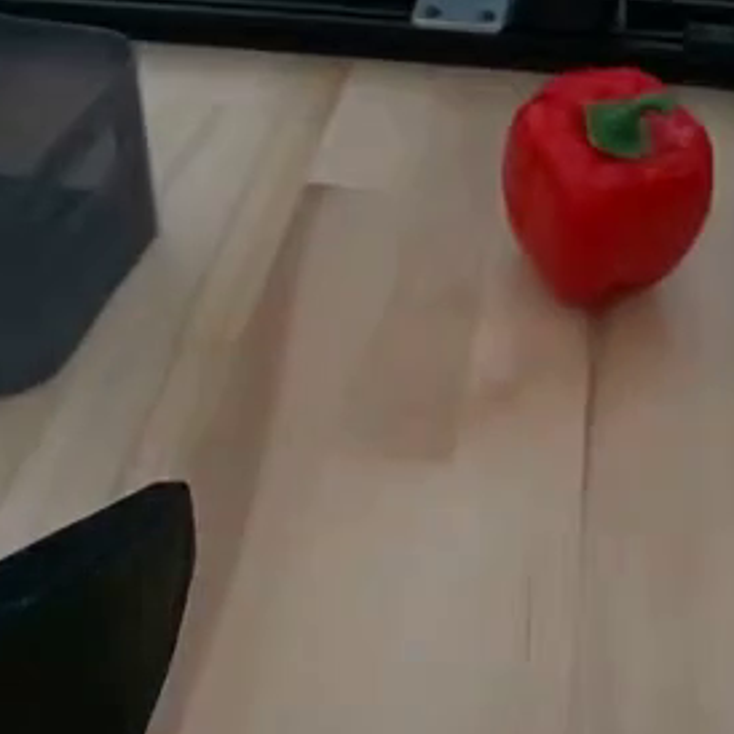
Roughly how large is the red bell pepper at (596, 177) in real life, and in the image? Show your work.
Real size ~ 8.4 cm
Edge pixels: (524, 105), (679, 260)
Size in the image = sqrt((679 - 524)**2 + (260 - 105)**2) = 219 px
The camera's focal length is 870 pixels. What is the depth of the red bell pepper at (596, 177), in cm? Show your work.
Distance from the camera = focal length * real size / size in the image = 870 * 8.4 / 219 = 33.4 cm
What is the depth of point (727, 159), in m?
0.427
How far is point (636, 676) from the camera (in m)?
0.260
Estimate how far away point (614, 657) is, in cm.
26.3
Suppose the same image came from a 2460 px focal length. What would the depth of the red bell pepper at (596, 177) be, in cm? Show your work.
Distance from the camera = focal length * real size / size in the image = 2460 * 8.4 / 219 = 94.4 cm
